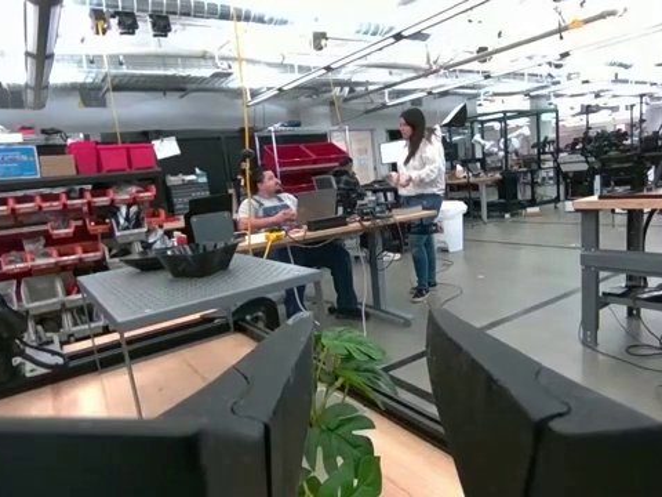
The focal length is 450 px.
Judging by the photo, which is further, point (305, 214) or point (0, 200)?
point (305, 214)

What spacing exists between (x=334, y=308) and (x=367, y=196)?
0.906 m

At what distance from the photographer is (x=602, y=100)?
16.541ft

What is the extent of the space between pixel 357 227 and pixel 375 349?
8.117ft

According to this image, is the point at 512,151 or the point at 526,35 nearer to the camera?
the point at 526,35

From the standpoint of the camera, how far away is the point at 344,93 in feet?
16.250

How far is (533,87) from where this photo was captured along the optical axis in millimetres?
5100

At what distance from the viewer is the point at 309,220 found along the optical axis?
2872 mm

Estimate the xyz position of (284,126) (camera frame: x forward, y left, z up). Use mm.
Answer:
(4783, 495, 1301)

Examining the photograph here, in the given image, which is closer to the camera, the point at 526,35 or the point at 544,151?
the point at 526,35

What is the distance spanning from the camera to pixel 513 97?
5230 mm

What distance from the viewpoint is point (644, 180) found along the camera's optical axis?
2.468m

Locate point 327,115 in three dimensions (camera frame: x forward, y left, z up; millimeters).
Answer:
(5016, 41, 1484)

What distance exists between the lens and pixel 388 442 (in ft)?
1.451

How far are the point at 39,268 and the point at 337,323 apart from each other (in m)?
1.900

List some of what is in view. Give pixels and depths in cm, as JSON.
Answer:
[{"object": "table", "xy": [396, 217], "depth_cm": 290.2}]

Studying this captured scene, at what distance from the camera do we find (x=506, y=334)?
274.6 cm

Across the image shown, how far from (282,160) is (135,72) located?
2039 mm
